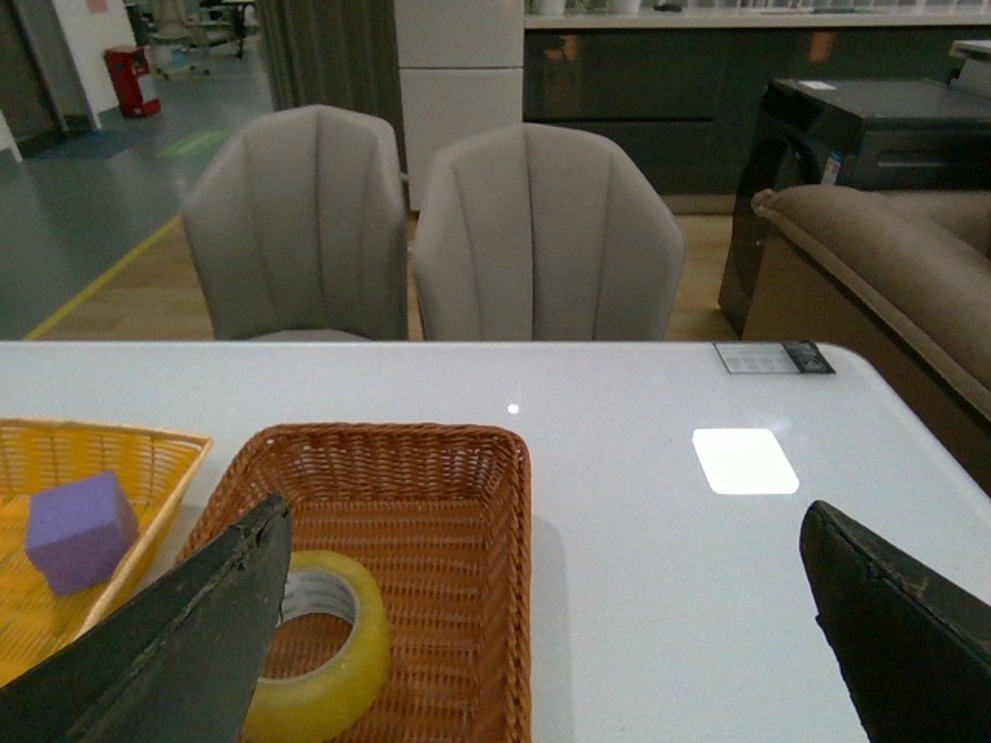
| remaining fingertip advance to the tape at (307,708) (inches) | 5.3 |
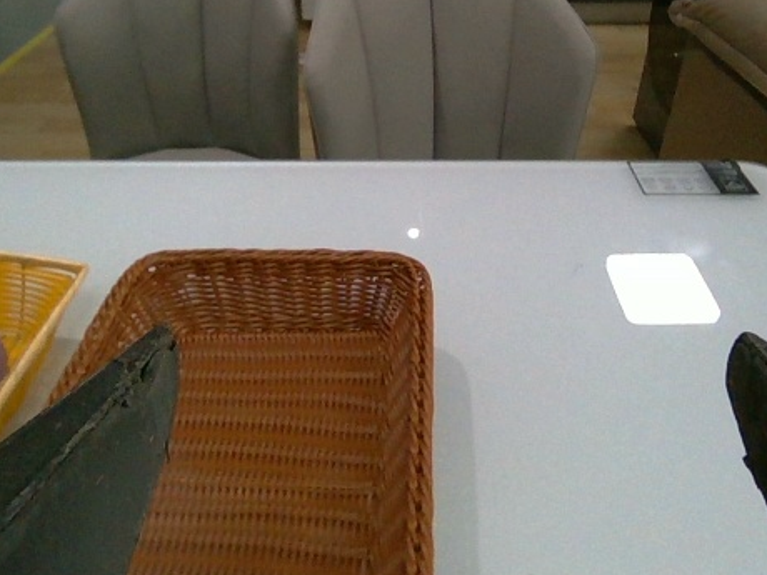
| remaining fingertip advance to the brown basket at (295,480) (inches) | 8.4 |
